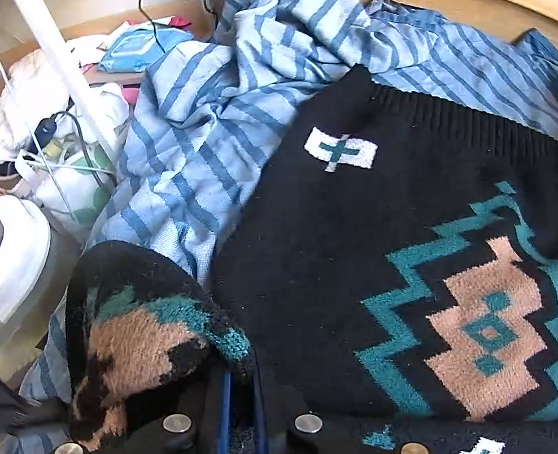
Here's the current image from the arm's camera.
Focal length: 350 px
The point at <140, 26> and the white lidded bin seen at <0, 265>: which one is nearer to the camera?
the white lidded bin seen at <0, 265>
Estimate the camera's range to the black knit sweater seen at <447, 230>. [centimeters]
27.4 centimeters
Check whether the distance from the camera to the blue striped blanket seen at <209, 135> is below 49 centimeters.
yes
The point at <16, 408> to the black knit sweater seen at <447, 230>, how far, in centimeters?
31.1 centimeters
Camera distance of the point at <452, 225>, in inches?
10.9 inches
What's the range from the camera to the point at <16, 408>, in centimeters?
9.0 centimeters
